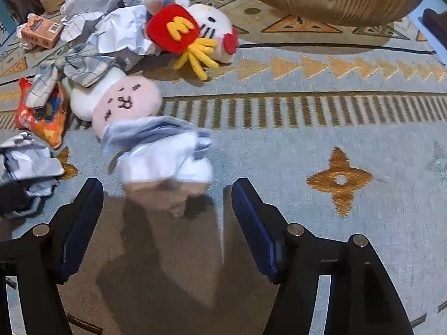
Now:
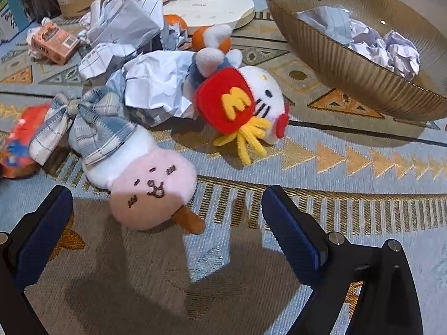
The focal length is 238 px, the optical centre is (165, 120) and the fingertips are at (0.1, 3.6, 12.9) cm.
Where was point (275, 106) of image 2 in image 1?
[220, 28]
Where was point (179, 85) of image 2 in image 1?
[139, 30]
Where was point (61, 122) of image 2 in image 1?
[52, 74]
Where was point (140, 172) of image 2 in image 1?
[112, 93]
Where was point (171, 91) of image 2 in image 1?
[132, 35]
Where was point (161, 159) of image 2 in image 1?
[128, 81]
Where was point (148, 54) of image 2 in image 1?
[111, 12]
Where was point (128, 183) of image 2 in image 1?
[103, 104]
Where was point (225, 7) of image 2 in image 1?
out of view
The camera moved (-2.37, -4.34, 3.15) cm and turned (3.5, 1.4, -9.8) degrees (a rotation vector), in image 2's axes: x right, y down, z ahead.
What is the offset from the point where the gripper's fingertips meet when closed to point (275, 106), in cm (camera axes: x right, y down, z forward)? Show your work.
Match in image 1: (220, 28)
Lens distortion: too large to triangulate
Estimated depth ≈ 14.5 cm
Right of the camera ≈ 7.3 cm
Down from the camera ≈ -1.0 cm
From the fingertips = (right, down, depth) − fingertips = (7.3, -1.0, 14.5) − (0.1, 3.6, 12.9) = (7.2, -4.6, 1.6) cm
Between the fingers? no
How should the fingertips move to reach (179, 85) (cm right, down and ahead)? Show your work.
Match in image 1: (139, 30)
Lens distortion: too large to triangulate
Estimated depth ≈ 16.0 cm
Right of the camera = (x − centre x) × depth ÷ focal length = (179 − 165) × 16.0 ÷ 238 = 0.9 cm
Down from the camera = (y − centre y) × depth ÷ focal length = (85 − 120) × 16.0 ÷ 238 = -2.4 cm
From the fingertips = (right, down, depth) − fingertips = (0.9, -2.4, 16.0) − (0.1, 3.6, 12.9) = (0.8, -6.0, 3.1) cm
Between the fingers? no
